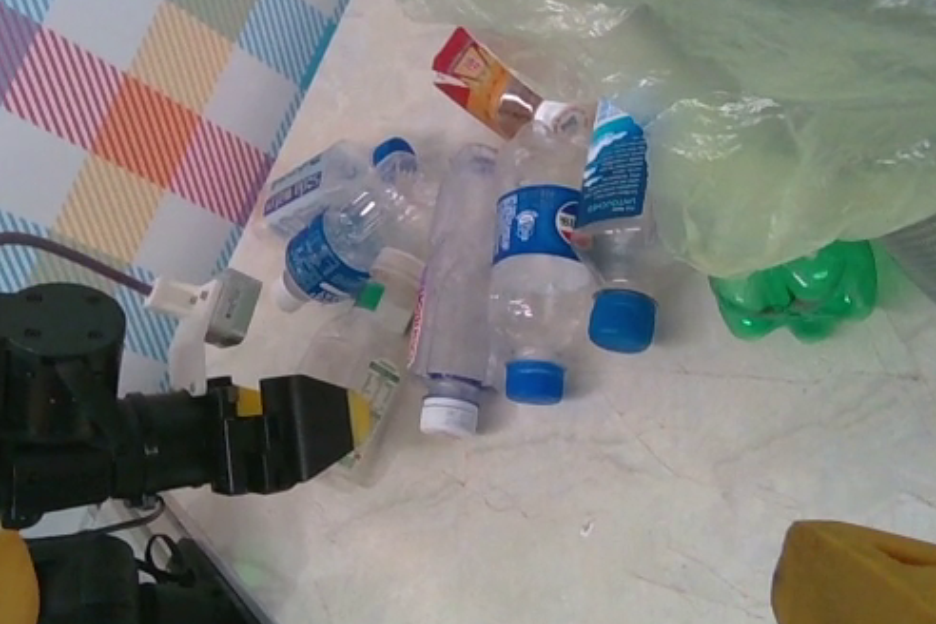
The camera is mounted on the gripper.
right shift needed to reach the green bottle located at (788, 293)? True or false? True
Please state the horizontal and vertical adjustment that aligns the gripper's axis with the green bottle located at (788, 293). 6.1 in right; 2.4 in down.
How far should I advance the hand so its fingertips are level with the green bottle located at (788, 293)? Approximately 7.7 in.
